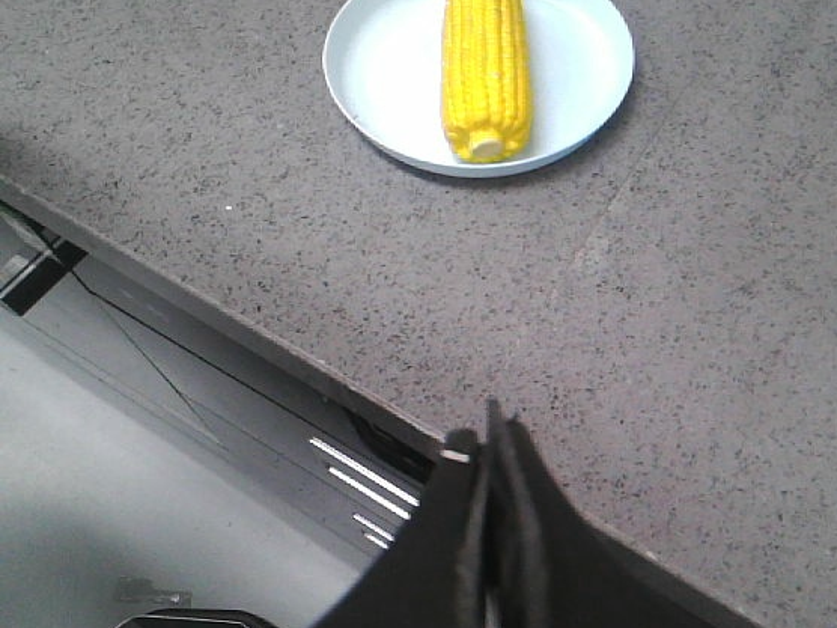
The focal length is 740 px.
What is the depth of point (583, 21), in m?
0.475
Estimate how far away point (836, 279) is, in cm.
38.0
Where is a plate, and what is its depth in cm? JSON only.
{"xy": [383, 45], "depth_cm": 46.9}
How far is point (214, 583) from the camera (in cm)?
107.0
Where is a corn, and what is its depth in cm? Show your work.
Position in the image: (486, 88)
Edges: (443, 49), (527, 49)
Span in the image = 527 - 443 = 84 px
True span ≈ 4.7 cm
Depth = focal length × true span / span in the image = 740 × 4.7 / 84 = 41.4 cm
